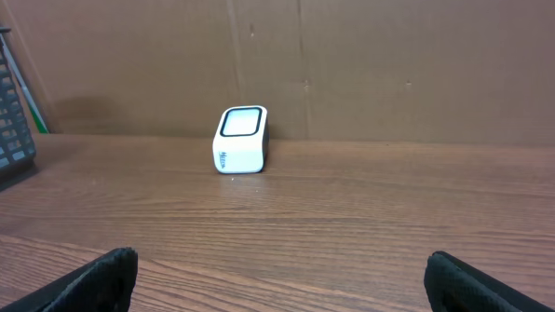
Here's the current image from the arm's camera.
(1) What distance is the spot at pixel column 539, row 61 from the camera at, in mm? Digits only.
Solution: 468
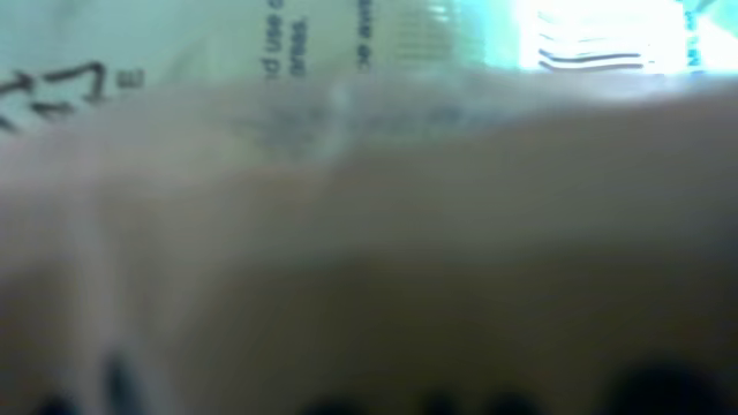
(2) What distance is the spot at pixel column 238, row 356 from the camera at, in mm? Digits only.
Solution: 92
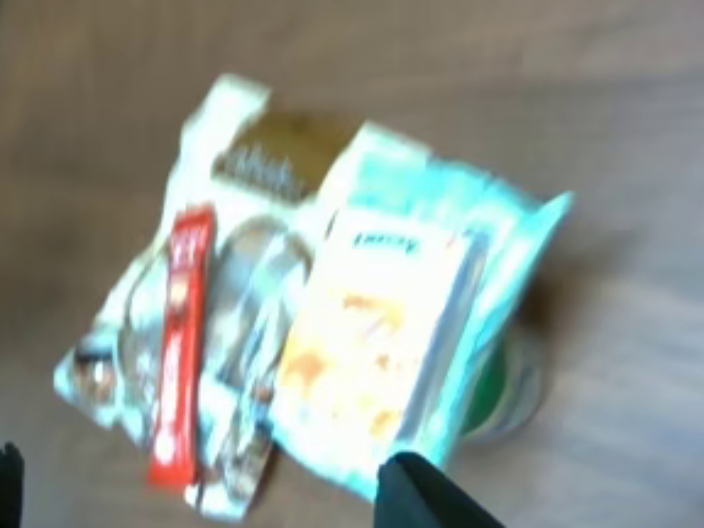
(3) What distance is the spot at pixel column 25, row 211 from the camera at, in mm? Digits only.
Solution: 571
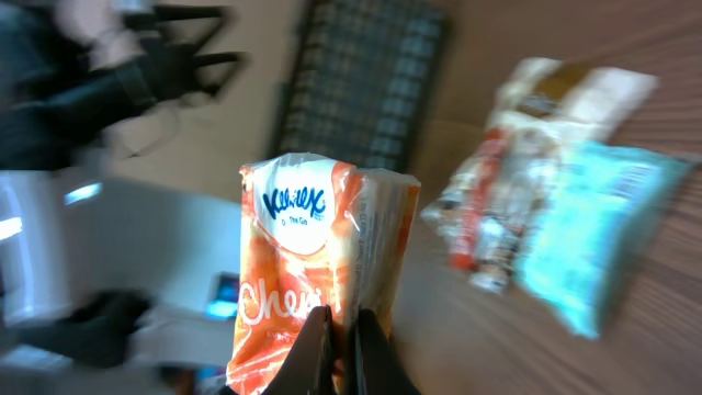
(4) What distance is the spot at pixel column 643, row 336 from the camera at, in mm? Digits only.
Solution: 219
